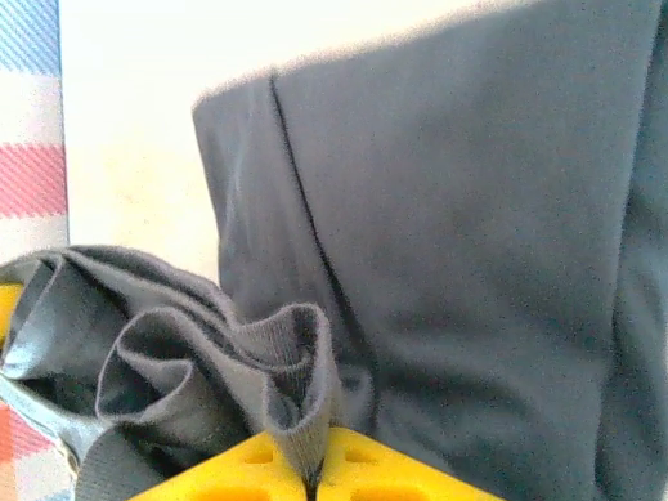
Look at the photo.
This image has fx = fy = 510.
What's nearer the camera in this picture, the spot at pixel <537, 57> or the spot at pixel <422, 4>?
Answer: The spot at pixel <537, 57>.
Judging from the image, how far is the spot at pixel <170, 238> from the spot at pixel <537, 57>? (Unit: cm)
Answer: 30.7cm.
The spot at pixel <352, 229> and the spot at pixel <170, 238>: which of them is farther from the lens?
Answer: The spot at pixel <170, 238>.
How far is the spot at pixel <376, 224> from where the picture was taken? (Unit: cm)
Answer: 21.3cm.
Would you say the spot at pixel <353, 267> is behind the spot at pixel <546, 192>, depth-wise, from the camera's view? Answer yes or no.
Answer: Yes.
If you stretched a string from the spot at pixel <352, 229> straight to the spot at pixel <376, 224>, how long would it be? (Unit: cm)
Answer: 1.3cm.
